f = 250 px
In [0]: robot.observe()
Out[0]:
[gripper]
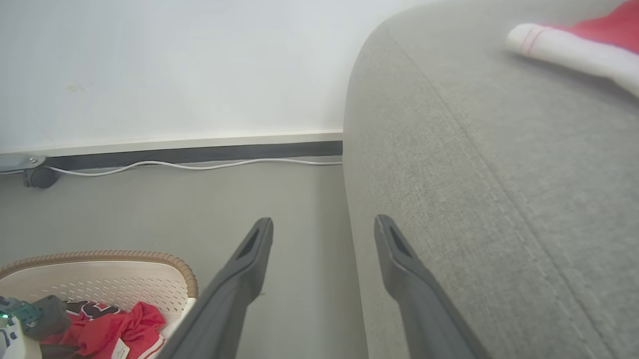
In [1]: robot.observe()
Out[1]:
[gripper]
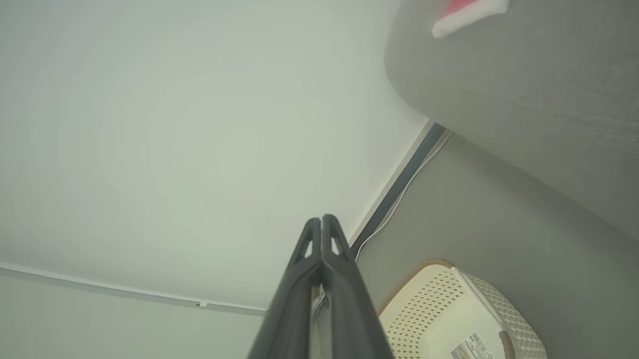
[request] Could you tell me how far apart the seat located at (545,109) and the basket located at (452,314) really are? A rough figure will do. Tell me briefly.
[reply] I get 49 cm.
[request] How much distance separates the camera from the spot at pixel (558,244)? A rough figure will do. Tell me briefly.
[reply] About 41 cm.
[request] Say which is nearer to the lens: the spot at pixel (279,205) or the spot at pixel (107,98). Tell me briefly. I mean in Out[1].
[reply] Going with the spot at pixel (107,98).
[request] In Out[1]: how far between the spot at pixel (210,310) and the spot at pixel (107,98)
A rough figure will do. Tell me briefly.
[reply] Around 79 cm.
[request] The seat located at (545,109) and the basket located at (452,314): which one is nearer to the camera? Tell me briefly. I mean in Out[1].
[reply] Going with the seat.
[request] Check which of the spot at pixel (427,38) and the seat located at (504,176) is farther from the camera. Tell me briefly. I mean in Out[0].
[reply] Farther: the spot at pixel (427,38)
